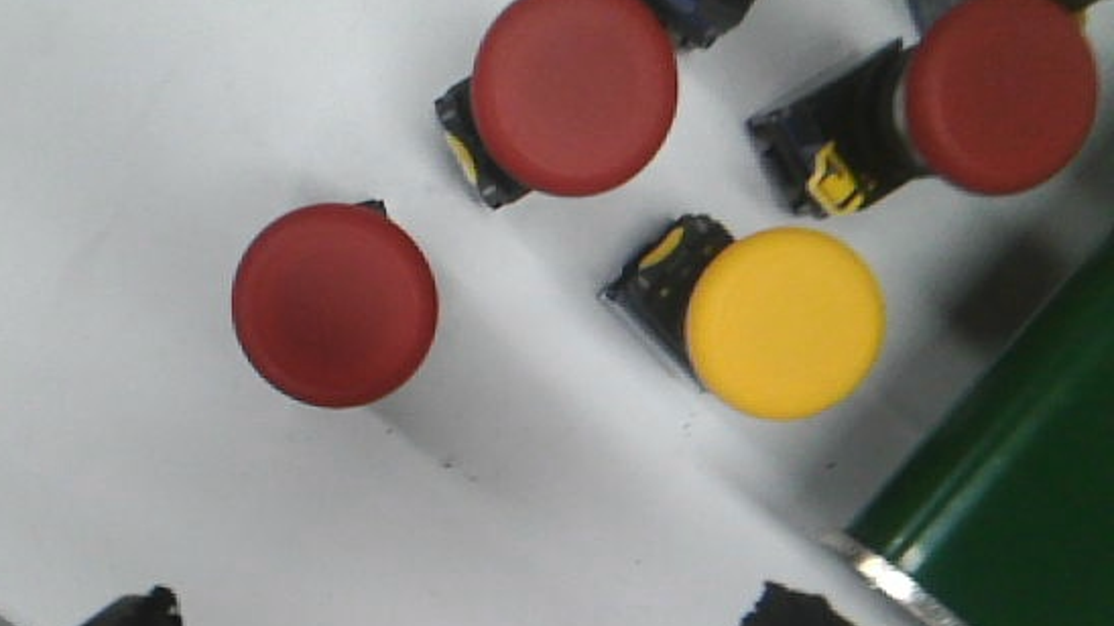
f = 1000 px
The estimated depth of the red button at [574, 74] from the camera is 182 millimeters.
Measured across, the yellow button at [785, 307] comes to 38 millimeters.
